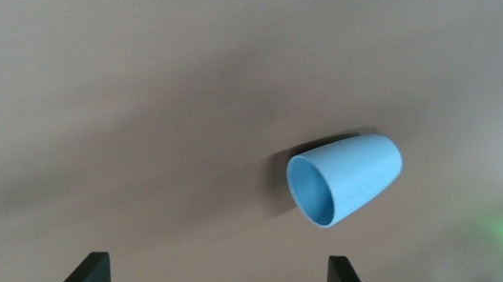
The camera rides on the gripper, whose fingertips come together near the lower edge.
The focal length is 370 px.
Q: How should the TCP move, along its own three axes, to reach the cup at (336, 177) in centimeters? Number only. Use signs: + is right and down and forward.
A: [+9.9, -0.7, +18.7]
